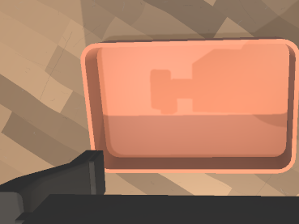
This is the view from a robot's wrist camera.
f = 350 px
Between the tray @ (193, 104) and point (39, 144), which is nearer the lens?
The tray @ (193, 104).

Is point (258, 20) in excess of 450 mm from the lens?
No.

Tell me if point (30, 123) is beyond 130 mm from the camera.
Yes.

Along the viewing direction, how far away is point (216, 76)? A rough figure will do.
244 mm.

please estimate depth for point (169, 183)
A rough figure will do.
278 mm.

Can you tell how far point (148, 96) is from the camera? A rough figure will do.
259 mm.

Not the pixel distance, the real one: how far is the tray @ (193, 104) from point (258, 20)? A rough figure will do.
76 mm.

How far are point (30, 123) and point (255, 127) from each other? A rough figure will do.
174 mm.

